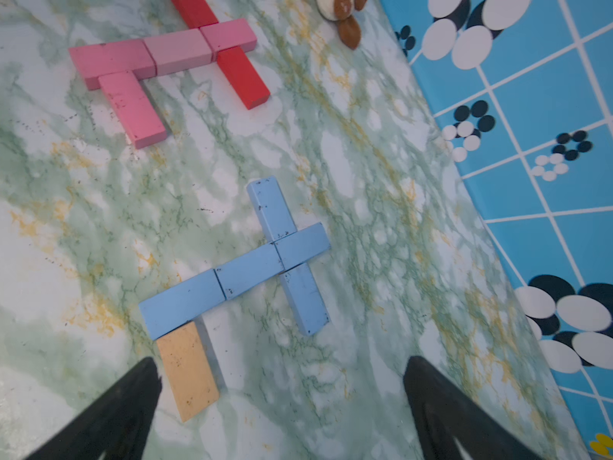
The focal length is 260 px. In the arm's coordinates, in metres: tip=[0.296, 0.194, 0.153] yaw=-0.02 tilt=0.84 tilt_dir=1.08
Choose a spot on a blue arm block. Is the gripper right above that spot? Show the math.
Blue arm block: pixel (265, 194)
Going straight down, the gripper lands at: (201, 330)
Offset right in the image ≈ 0.051 m
Offset up in the image ≈ 0.121 m
Image right, in the arm's axes = (cos(yaw), sin(yaw)) = (cos(-0.02), sin(-0.02)) = (1.000, -0.020)
Image up, in the arm's axes = (-sin(yaw), cos(yaw)) = (0.020, 1.000)
Move = offset right * image right + offset up * image up = 0.051 * (1.000, -0.020) + 0.121 * (0.020, 1.000) = (0.053, 0.120) m
New position = tip + move = (0.296, 0.194) + (0.053, 0.120) = (0.349, 0.314) m
Distance to move = sqrt(0.053^2 + 0.120^2) = 0.131 m
Lined up (within 0.02 m)? 0.131 >= 0.02, so no
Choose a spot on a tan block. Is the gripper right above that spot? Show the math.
Tan block: pixel (194, 387)
Going straight down, the gripper lands at: (201, 330)
Offset right in the image ≈ -0.005 m
Offset up in the image ≈ -0.037 m
Image right, in the arm's axes = (cos(yaw), sin(yaw)) = (cos(-0.02), sin(-0.02)) = (1.000, -0.020)
Image up, in the arm's axes = (-sin(yaw), cos(yaw)) = (0.020, 1.000)
Move = offset right * image right + offset up * image up = -0.005 * (1.000, -0.020) + (-0.037) * (0.020, 1.000) = (-0.006, -0.037) m
New position = tip + move = (0.296, 0.194) + (-0.006, -0.037) = (0.290, 0.157) m
Distance to move = sqrt((-0.006)^2 + (-0.037)^2) = 0.037 m
Lined up (within 0.02 m)? 0.037 >= 0.02, so no
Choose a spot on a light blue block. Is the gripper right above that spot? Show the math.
Light blue block: pixel (306, 243)
Going straight down, the gripper lands at: (201, 330)
Offset right in the image ≈ 0.096 m
Offset up in the image ≈ 0.077 m
Image right, in the arm's axes = (cos(yaw), sin(yaw)) = (cos(-0.02), sin(-0.02)) = (1.000, -0.020)
Image up, in the arm's axes = (-sin(yaw), cos(yaw)) = (0.020, 1.000)
Move = offset right * image right + offset up * image up = 0.096 * (1.000, -0.020) + 0.077 * (0.020, 1.000) = (0.098, 0.075) m
New position = tip + move = (0.296, 0.194) + (0.098, 0.075) = (0.394, 0.269) m
Distance to move = sqrt(0.098^2 + 0.075^2) = 0.123 m
Lined up (within 0.02 m)? 0.123 >= 0.02, so no
